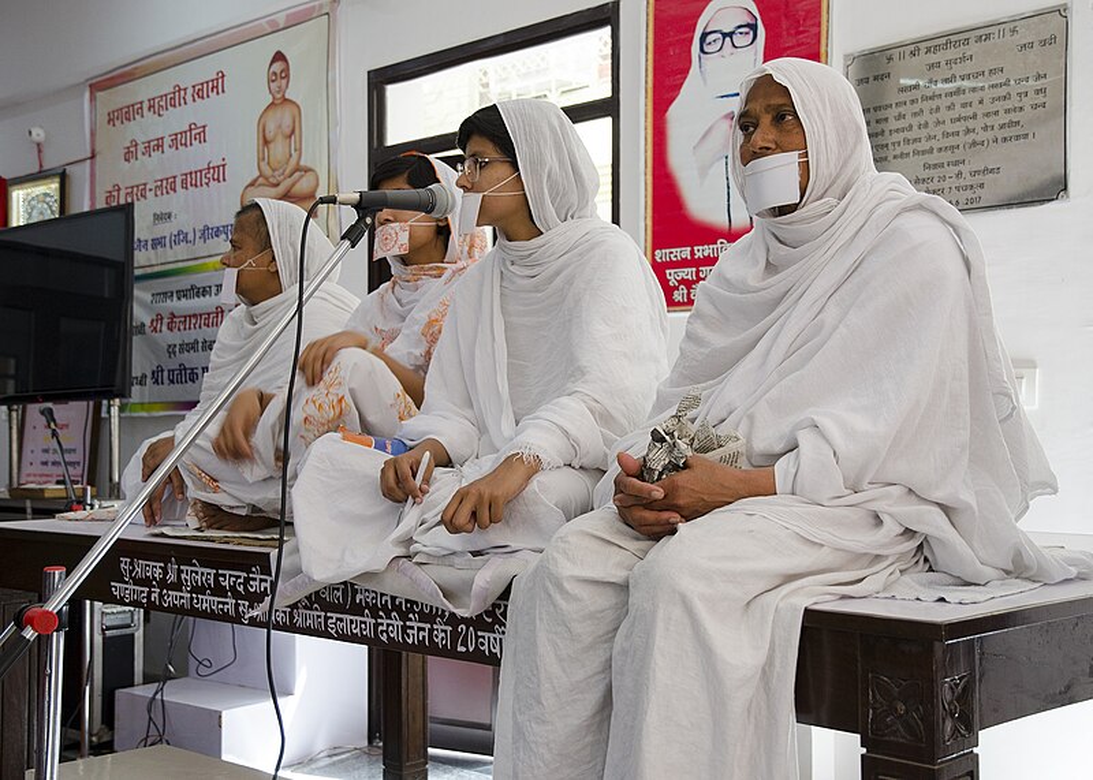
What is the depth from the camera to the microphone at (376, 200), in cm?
210.6
